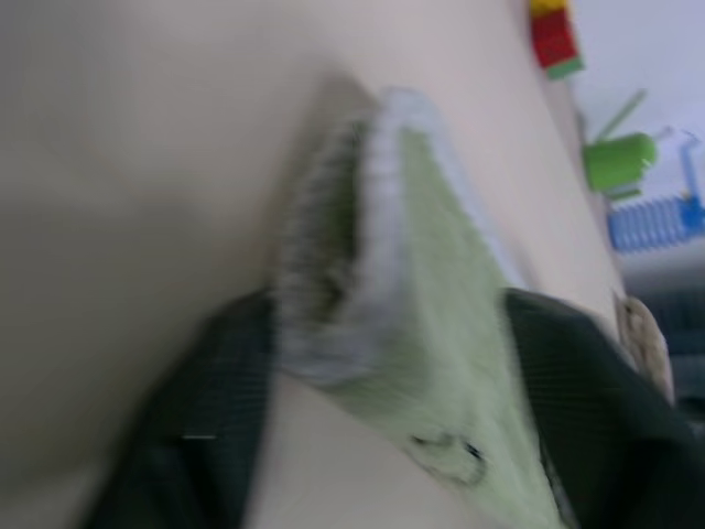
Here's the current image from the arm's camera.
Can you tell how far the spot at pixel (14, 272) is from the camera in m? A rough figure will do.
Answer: 0.06
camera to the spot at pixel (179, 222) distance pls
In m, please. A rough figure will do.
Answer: 0.08
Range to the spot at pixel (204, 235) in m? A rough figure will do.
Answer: 0.08
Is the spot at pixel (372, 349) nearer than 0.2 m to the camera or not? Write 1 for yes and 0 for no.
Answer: 1
